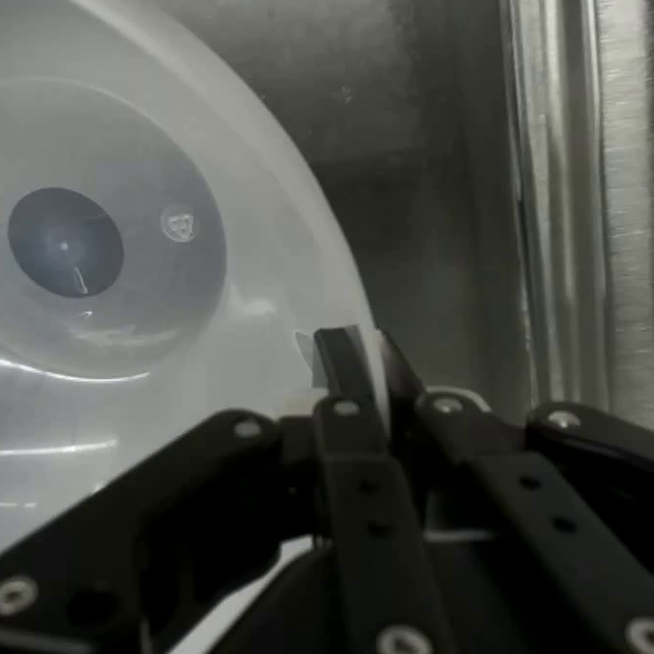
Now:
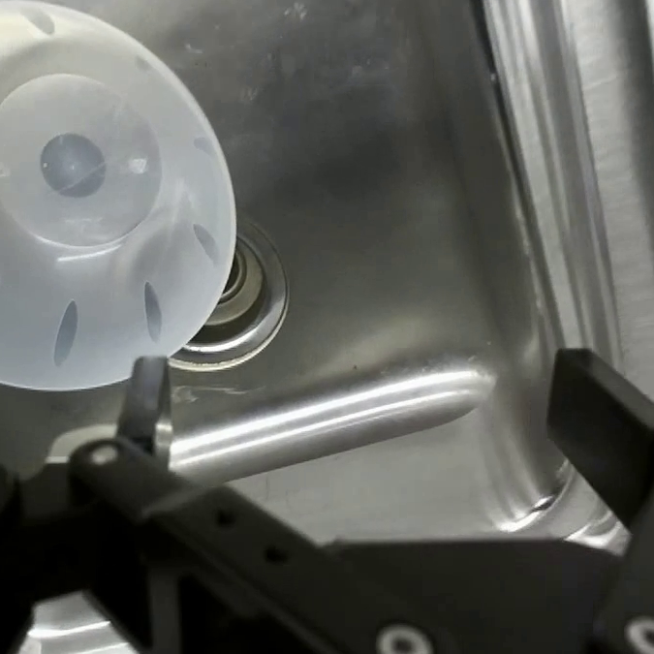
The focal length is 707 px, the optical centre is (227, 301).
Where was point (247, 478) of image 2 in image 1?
hidden
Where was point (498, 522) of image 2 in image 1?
hidden
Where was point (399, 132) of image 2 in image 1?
[427, 224]
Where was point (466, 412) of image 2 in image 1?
hidden
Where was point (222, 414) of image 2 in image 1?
hidden
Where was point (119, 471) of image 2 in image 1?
on the gripper
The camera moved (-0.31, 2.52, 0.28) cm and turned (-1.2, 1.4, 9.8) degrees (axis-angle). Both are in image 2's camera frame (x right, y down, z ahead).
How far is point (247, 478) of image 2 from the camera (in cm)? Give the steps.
Match in image 1: hidden, so can't triangulate
Estimated depth ≈ 48.5 cm
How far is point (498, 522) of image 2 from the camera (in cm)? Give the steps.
Match in image 1: hidden, so can't triangulate
Estimated depth ≈ 36.9 cm
